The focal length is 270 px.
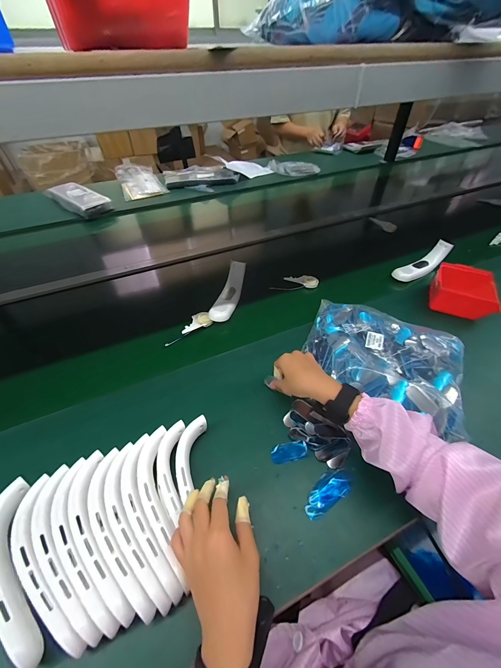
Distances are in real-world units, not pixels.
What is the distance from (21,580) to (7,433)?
0.257 metres

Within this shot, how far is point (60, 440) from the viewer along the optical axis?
1.704 feet

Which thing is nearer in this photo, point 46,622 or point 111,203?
point 46,622

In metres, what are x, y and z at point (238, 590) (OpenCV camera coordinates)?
(-0.012, 0.251, 0.268)

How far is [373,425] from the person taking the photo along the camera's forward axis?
1.185 ft

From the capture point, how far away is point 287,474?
419mm

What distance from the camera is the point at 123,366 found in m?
0.651

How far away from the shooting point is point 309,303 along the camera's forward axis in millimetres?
744

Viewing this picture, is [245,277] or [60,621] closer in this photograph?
[60,621]

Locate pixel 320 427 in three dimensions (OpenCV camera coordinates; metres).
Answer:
(0.112, 0.151, 0.443)

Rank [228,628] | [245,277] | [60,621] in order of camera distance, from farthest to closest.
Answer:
[245,277], [60,621], [228,628]

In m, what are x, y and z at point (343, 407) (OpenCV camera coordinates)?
(0.133, 0.104, 0.390)

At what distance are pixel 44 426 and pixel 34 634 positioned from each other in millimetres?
312

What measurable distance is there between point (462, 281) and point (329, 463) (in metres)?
0.554

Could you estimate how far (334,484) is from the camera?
1.333 feet

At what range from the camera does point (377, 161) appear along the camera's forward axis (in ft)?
4.694

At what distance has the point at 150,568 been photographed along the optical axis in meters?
0.312

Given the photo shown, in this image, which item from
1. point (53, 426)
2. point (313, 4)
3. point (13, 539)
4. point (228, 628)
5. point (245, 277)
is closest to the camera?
point (228, 628)

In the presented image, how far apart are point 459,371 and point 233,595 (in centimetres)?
51.6

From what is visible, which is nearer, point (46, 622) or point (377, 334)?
point (46, 622)

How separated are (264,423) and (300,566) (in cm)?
19.5

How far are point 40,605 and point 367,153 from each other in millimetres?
1937

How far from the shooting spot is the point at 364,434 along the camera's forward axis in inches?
14.62
